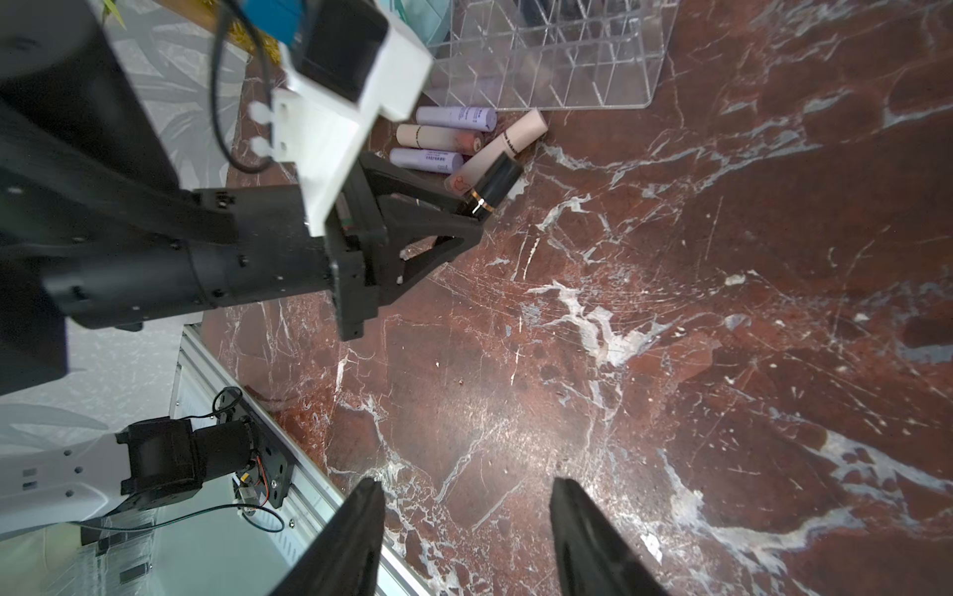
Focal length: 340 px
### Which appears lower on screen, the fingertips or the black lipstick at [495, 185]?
the fingertips

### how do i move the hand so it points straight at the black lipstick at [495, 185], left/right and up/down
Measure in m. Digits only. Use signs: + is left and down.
[-0.019, -0.051]

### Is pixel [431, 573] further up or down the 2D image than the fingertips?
down

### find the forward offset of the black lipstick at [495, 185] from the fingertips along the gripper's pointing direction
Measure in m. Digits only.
0.177

